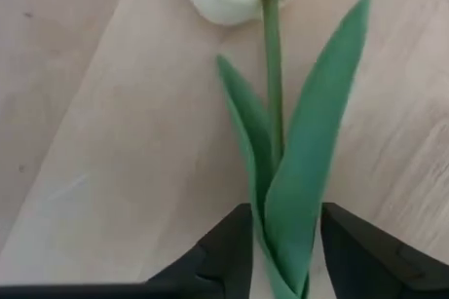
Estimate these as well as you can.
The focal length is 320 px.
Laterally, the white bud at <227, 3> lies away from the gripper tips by 18 mm left.
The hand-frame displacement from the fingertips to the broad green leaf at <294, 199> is 1 mm right, 13 mm up and 14 mm back.
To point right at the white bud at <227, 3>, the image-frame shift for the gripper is up.
